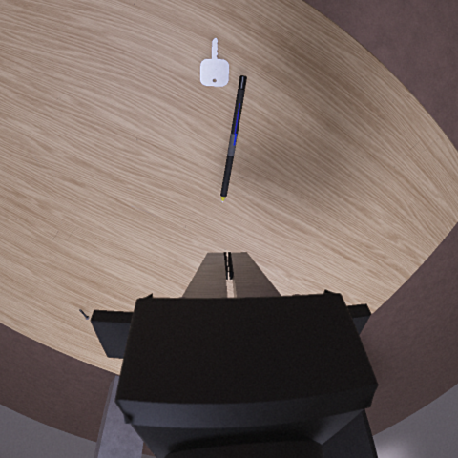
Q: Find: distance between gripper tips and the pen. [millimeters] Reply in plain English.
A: roughly 170 mm
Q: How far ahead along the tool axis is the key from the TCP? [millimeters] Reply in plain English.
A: 175 mm more.
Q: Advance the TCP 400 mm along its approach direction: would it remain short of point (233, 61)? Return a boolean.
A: false
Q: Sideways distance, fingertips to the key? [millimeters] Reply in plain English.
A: Something like 2 mm left.
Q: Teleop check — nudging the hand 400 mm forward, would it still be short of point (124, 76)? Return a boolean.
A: false
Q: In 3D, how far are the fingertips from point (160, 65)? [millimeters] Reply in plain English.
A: Around 204 mm to point (160, 65).
